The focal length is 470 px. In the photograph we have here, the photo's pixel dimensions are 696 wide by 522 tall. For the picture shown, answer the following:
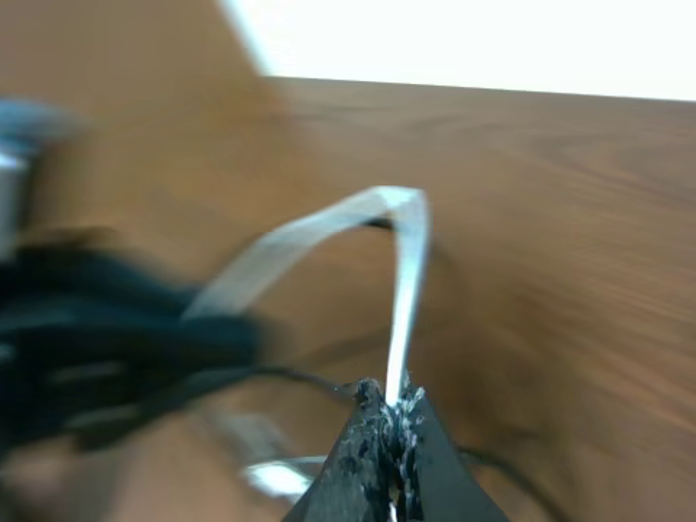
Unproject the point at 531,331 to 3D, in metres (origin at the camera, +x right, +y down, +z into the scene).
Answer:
(0.150, 0.058, 0.374)

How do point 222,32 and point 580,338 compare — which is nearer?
point 580,338

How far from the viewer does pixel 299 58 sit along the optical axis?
0.90 meters

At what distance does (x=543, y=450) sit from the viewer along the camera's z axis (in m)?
0.31

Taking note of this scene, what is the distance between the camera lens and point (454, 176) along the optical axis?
54.4 cm

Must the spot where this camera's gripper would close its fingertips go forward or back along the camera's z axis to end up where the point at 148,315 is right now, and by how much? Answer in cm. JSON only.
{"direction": "forward", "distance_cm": 8.3}

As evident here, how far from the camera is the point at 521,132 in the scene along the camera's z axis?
1.794ft

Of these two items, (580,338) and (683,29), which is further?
(683,29)

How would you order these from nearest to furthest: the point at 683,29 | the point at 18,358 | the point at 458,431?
the point at 18,358, the point at 458,431, the point at 683,29

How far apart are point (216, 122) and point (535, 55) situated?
0.63m

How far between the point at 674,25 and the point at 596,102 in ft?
0.36

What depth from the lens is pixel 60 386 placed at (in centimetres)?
16.6

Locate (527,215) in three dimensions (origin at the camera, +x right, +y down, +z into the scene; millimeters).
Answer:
(180, -46, 458)

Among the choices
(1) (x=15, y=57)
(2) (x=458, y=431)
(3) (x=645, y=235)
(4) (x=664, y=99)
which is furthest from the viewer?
(1) (x=15, y=57)

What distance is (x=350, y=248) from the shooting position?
536 mm

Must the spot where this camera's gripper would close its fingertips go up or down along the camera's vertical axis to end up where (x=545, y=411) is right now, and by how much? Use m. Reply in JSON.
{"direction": "down", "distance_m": 0.074}

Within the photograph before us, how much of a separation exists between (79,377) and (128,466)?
351 millimetres

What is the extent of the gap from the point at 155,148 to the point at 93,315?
88.2 cm

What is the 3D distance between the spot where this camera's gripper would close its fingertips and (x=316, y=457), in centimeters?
31.6

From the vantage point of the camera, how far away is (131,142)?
928 mm

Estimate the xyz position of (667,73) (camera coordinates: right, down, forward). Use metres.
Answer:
(0.336, -0.198, 0.465)

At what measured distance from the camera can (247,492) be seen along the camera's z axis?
15.34 inches

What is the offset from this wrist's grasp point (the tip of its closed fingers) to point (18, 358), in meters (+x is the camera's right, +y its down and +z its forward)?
(-0.111, -0.003, 0.062)

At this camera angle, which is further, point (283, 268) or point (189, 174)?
point (189, 174)

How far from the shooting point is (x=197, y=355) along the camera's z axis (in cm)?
17.6

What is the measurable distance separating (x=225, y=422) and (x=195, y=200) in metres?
0.42

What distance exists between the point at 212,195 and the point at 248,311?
11.39 inches
